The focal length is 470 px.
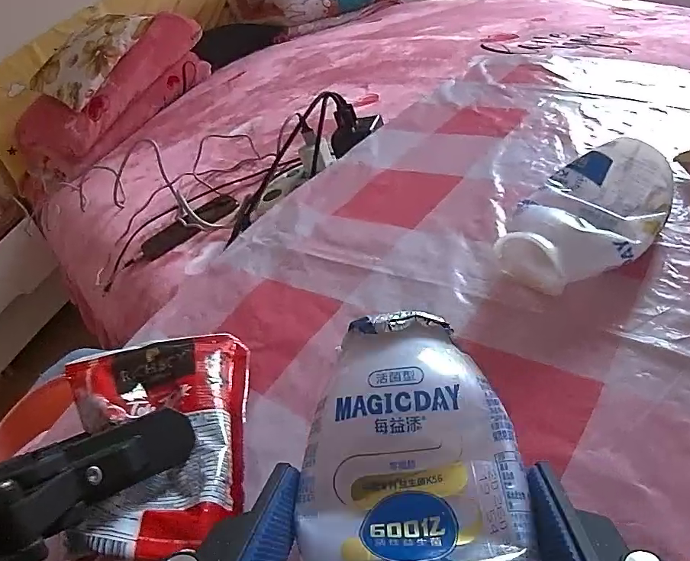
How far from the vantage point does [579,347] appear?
5.76 inches

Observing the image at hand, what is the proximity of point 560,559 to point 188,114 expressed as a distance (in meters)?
1.406

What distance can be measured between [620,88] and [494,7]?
1.246m

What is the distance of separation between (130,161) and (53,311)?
0.819m

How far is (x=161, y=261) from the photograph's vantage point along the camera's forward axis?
535 mm

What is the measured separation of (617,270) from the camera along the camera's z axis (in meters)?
0.167

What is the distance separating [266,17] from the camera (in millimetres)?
1795

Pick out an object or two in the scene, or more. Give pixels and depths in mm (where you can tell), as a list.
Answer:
- clear MAGICDAY drink bottle [415,491]
- crushed white bottle [591,209]: 174 mm

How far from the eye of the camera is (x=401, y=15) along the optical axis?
1538 millimetres

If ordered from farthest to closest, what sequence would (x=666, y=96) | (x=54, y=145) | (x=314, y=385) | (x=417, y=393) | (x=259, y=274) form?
1. (x=54, y=145)
2. (x=666, y=96)
3. (x=259, y=274)
4. (x=314, y=385)
5. (x=417, y=393)

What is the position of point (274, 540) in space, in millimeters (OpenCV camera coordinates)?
(-17, 55, 90)

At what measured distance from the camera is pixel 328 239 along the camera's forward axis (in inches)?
9.86

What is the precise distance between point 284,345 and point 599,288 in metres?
0.130

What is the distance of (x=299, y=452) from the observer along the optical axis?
0.153 meters

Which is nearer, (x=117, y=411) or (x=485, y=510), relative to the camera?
(x=485, y=510)

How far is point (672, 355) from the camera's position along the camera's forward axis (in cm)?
12.9

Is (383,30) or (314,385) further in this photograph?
(383,30)

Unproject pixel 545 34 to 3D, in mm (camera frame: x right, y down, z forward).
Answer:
(387, -534, 828)
